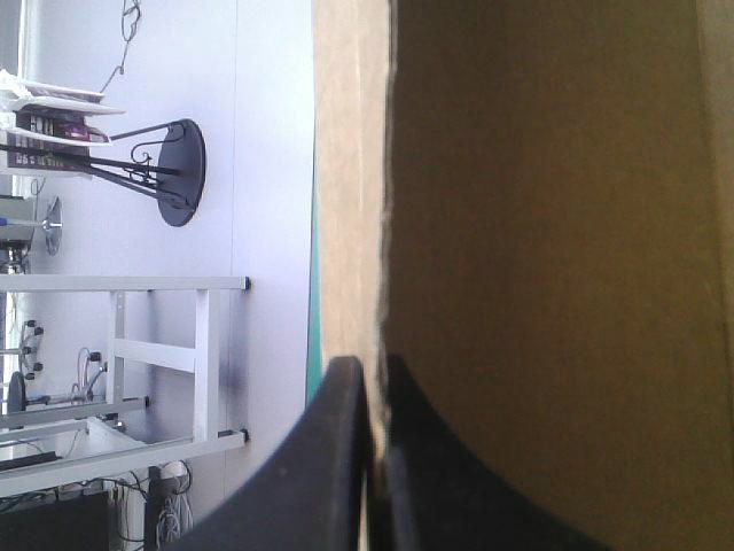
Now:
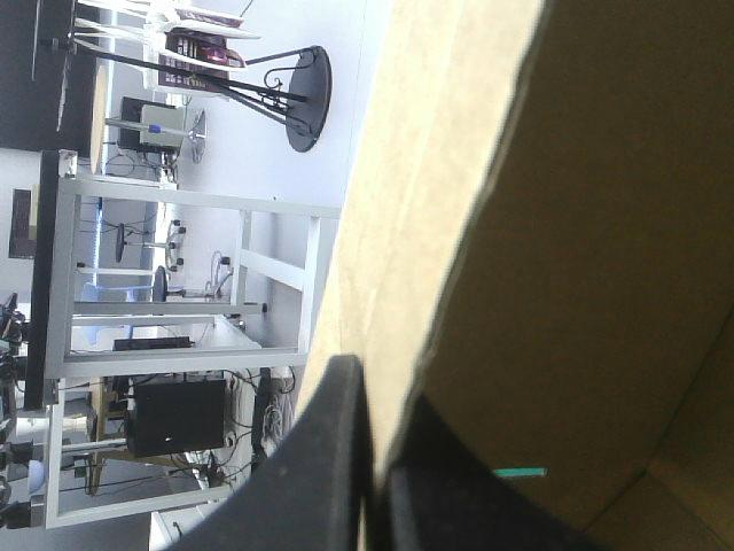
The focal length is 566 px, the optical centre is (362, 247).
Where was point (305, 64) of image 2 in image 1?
[175, 138]
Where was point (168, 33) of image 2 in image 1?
[17, 112]
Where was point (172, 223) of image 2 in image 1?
[26, 324]
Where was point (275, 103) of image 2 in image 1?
[144, 179]
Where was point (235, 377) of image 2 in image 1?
[119, 485]
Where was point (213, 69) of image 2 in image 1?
[73, 146]
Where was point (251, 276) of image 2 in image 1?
[129, 367]
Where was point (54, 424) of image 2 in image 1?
out of view
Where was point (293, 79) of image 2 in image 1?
[162, 153]
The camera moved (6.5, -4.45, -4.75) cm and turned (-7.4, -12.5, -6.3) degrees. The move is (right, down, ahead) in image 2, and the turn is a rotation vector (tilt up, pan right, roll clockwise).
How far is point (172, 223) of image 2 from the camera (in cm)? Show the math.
Same point in image 1: (26, 324)
Lens distortion: small
With the camera's turn undone = (26, 324) rotated by (7.4, 12.5, 6.3) degrees = (175, 219)
Disparity in y = 219 - 223 = -4 px, too small to triangulate
Estimated depth ≈ 524.6 cm
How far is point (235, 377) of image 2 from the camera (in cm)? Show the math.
Same point in image 1: (119, 485)
Lens distortion: small
With the camera's turn undone = (119, 485) rotated by (7.4, 12.5, 6.3) degrees = (243, 372)
Disparity in x = 243 - 235 = 8 px, too small to triangulate
Estimated depth ≈ 329.2 cm
